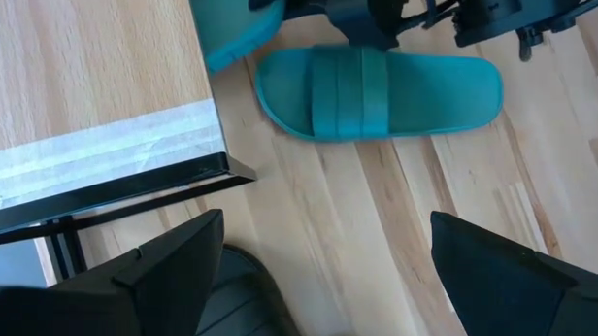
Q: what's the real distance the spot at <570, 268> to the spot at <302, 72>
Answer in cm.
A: Roughly 29.6 cm.
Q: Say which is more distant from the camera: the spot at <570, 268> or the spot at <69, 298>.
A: The spot at <570, 268>.
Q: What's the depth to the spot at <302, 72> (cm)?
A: Roughly 33.0 cm.
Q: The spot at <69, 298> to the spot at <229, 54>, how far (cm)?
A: Roughly 22.6 cm.
